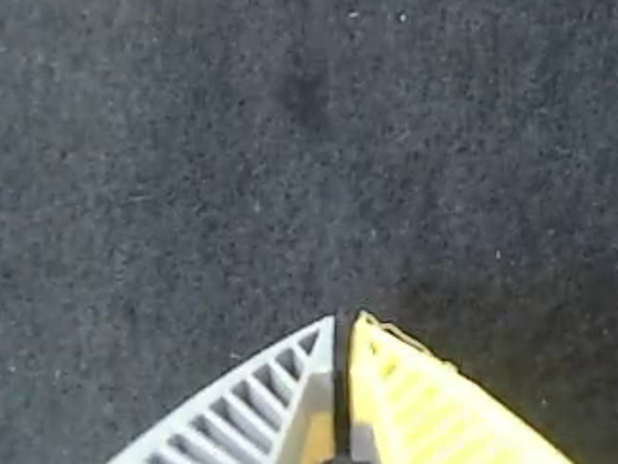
Between pixel [554, 251] and pixel [521, 2], what's the distance?
[a] 1.0 cm [b] 4.5 cm [c] 2.1 cm [d] 0.5 cm
-> [b]
Pixel [615, 381] to pixel [337, 301], how far?
[a] 2.4 cm [b] 5.0 cm [c] 10.6 cm [d] 22.5 cm
-> [b]
Let me check the distance from pixel [111, 430] to pixel [550, 210].
[a] 4.5 cm [b] 8.9 cm
-> [b]
Find the distance between pixel [550, 210] and the camera.
[a] 27.6 cm [b] 51.1 cm [c] 14.9 cm
-> [c]
